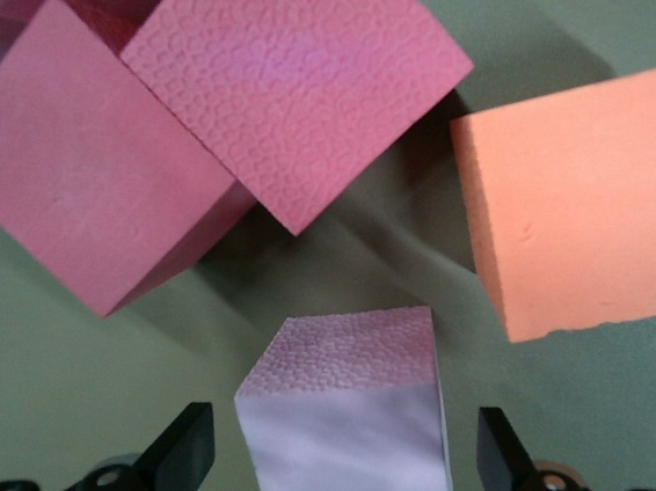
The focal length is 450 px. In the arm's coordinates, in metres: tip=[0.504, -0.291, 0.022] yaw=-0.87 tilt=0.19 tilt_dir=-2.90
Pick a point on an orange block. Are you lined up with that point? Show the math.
Orange block: pixel (604, 185)
Where the gripper would land: (346, 429)
Offset right in the image ≈ 0.068 m
Offset up in the image ≈ 0.092 m
Image right, in the arm's axes = (cos(yaw), sin(yaw)) = (cos(-0.87), sin(-0.87)) = (0.645, -0.764)
Image up, in the arm's axes = (-sin(yaw), cos(yaw)) = (0.764, 0.645)
Move = offset right × image right + offset up × image up = 0.068 × (0.645, -0.764) + 0.092 × (0.764, 0.645) = (0.114, 0.007) m
Goal = tip + move = (0.504, -0.291) + (0.114, 0.007) = (0.618, -0.284) m
Distance to move = √(0.114² + 0.007²) = 0.114 m
Lined up (within 0.02 m)? 0.114 ≥ 0.02, so no
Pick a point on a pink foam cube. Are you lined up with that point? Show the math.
Pink foam cube: pixel (341, 411)
Where the gripper would land: (346, 429)
Offset right in the image ≈ 0.003 m
Offset up in the image ≈ 0.029 m
Image right, in the arm's axes = (cos(yaw), sin(yaw)) = (cos(-0.87), sin(-0.87)) = (0.645, -0.764)
Image up, in the arm's axes = (-sin(yaw), cos(yaw)) = (0.764, 0.645)
Move = offset right × image right + offset up × image up = 0.003 × (0.645, -0.764) + 0.029 × (0.764, 0.645) = (0.024, 0.016) m
Goal = tip + move = (0.504, -0.291) + (0.024, 0.016) = (0.528, -0.275) m
Distance to move = √(0.024² + 0.016²) = 0.029 m
Lined up (within 0.02 m)? 0.029 ≥ 0.02, so no
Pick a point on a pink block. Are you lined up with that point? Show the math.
Pink block: pixel (297, 78)
Where the gripper would land: (346, 429)
Offset right in the image ≈ -0.004 m
Offset up in the image ≈ 0.117 m
Image right, in the arm's axes = (cos(yaw), sin(yaw)) = (cos(-0.87), sin(-0.87)) = (0.645, -0.764)
Image up, in the arm's axes = (-sin(yaw), cos(yaw)) = (0.764, 0.645)
Move = offset right × image right + offset up × image up = -0.004 × (0.645, -0.764) + 0.117 × (0.764, 0.645) = (0.087, 0.079) m
Goal = tip + move = (0.504, -0.291) + (0.087, 0.079) = (0.591, -0.212) m
Distance to move = √(0.087² + 0.079²) = 0.118 m
Lined up (within 0.02 m)? 0.118 ≥ 0.02, so no
